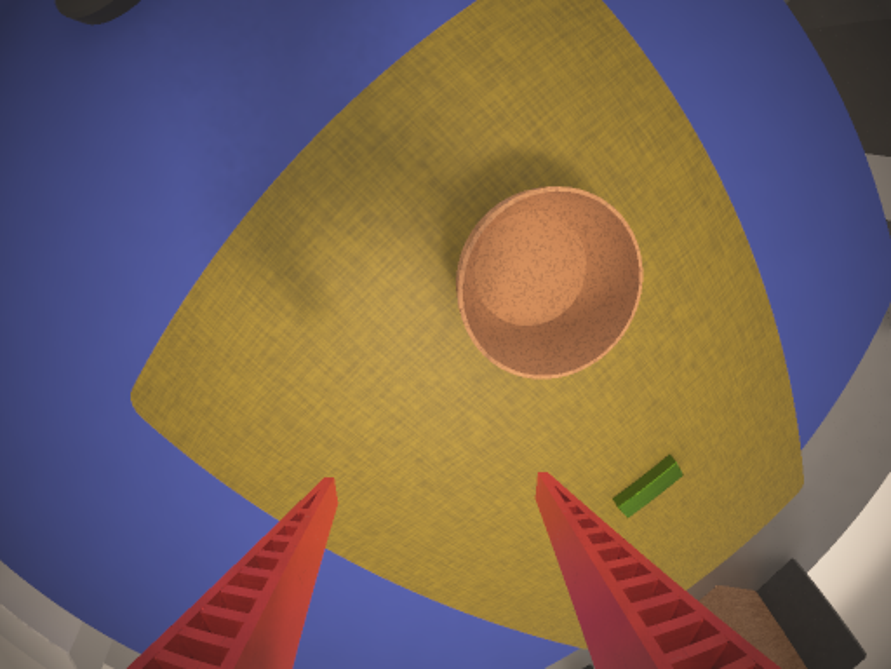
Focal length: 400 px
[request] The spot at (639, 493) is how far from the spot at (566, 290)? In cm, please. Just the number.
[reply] 18
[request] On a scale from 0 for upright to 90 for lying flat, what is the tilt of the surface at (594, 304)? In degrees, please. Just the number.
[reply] 26
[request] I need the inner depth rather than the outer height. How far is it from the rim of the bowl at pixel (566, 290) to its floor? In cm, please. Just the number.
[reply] 4
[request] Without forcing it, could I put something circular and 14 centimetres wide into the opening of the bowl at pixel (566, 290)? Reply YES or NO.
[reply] NO
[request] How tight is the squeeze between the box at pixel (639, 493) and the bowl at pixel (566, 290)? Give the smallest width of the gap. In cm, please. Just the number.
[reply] 15
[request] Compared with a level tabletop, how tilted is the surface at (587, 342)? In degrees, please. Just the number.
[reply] 80
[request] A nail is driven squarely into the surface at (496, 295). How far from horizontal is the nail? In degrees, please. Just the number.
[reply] 90
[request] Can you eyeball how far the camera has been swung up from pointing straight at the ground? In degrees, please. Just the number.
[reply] 23
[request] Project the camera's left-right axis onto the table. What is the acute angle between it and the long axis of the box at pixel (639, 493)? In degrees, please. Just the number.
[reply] 40
